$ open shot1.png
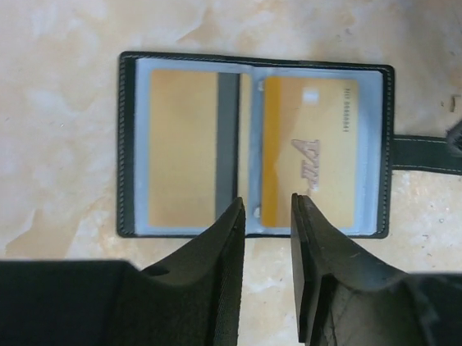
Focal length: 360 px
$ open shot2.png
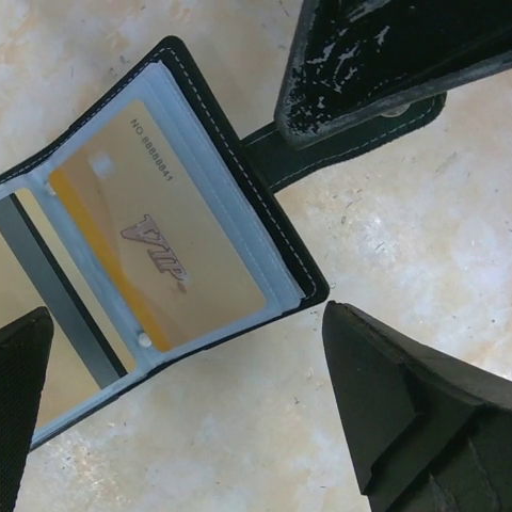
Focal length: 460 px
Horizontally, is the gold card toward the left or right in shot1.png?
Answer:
right
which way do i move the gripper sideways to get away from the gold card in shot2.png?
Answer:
right
